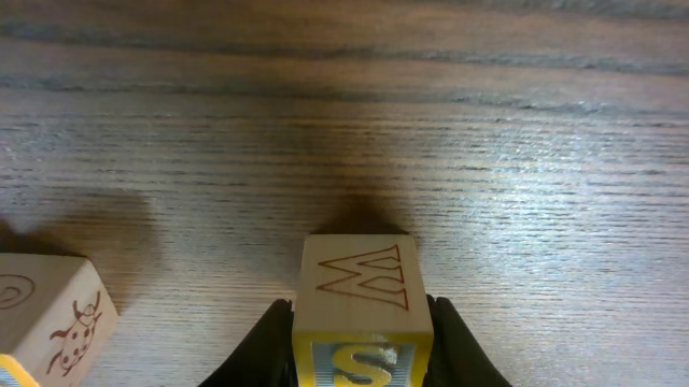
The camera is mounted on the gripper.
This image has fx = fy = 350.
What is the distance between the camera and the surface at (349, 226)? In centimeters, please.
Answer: 9.5 centimeters.
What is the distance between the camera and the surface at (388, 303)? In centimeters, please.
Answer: 7.5 centimeters.
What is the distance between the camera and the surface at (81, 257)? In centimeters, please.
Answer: 10.3 centimeters.
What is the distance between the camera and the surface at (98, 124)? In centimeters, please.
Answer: 7.8 centimeters.
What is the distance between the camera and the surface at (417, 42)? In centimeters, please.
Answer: 6.8 centimeters.
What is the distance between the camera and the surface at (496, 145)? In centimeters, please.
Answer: 8.0 centimeters.
